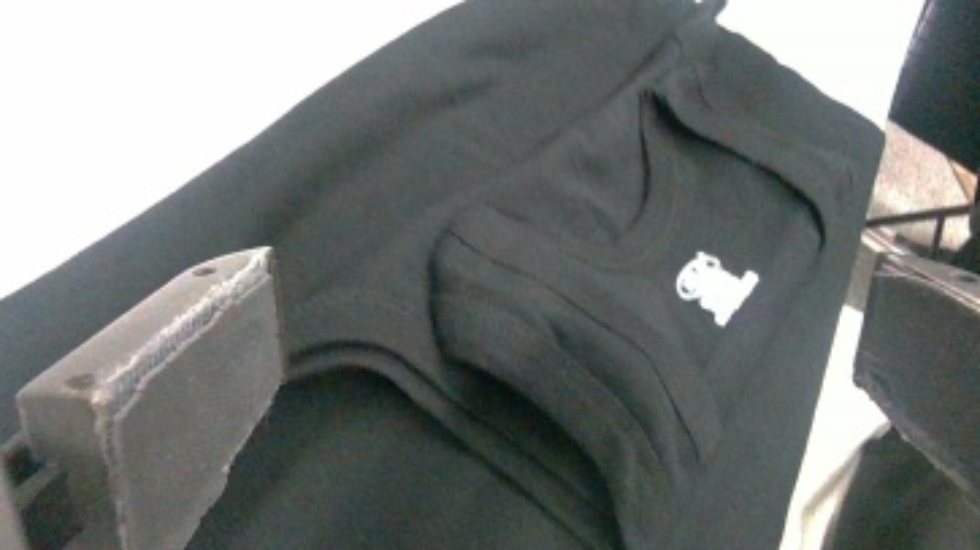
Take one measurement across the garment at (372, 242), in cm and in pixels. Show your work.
Actual size ≈ 30.5 cm
Edge pixels: (101, 242), (854, 242)
Apparent size = 854 - 101 = 753 px
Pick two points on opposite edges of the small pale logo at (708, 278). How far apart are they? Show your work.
Actual size ≈ 2.4 cm
Edge pixels: (689, 264), (742, 302)
Apparent size = sqrt((742 - 689)^2 + (302 - 264)^2) = 65 px
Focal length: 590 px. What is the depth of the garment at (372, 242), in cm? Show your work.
Distance from the camera = focal length * actual size / apparent size = 590 * 30.5 / 753 = 23.9 cm
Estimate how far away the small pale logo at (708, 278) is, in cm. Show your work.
Distance from the camera = focal length * actual size / apparent size = 590 * 2.4 / 65 = 21.8 cm
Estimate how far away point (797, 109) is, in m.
0.328
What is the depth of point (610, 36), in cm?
30.9
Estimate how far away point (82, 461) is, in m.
0.054
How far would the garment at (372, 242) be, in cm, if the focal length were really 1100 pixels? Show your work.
Distance from the camera = focal length * actual size / apparent size = 1100 * 30.5 / 753 = 44.6 cm
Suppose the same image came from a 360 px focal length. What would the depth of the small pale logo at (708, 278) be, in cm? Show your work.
Distance from the camera = focal length * actual size / apparent size = 360 * 2.4 / 65 = 13.3 cm
